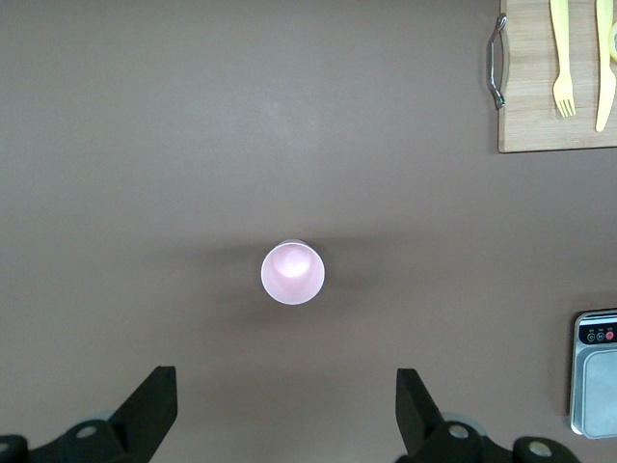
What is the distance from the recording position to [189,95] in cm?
48.3

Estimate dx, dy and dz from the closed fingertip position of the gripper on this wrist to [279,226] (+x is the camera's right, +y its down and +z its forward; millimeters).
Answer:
(-35, -76, 356)

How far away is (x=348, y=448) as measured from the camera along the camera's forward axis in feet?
1.923

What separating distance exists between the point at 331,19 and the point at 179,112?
0.230 m

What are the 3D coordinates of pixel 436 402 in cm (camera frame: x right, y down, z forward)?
(19.6, 26.2, 58.4)

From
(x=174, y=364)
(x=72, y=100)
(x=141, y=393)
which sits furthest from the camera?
(x=174, y=364)

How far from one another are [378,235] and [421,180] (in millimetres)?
98

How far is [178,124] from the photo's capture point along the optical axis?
48.8cm

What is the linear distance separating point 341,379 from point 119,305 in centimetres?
34.2

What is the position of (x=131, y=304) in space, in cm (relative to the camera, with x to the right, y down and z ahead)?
(-25.4, 9.7, 52.4)

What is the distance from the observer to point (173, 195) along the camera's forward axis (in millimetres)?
503

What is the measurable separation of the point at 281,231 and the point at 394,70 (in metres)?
0.264

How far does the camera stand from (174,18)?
18.36 inches

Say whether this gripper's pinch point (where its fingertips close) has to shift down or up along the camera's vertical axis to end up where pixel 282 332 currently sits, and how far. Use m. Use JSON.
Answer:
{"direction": "down", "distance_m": 0.079}

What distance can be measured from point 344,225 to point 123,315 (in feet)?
1.108

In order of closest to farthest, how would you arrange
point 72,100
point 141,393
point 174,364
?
1. point 141,393
2. point 72,100
3. point 174,364

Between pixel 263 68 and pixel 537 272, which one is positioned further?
pixel 537 272

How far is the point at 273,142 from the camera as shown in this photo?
19.70 inches

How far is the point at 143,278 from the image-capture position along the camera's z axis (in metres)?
0.519

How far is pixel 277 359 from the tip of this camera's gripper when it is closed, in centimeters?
41.0

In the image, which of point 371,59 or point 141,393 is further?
point 371,59

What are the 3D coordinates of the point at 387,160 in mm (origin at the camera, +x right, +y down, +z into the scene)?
(104, -104, 515)

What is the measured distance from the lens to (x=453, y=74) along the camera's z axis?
19.76 inches

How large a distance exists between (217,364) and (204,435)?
0.120 metres

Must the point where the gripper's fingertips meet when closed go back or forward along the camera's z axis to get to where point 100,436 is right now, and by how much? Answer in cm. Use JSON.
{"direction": "back", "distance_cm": 6.2}

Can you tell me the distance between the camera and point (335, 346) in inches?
21.91
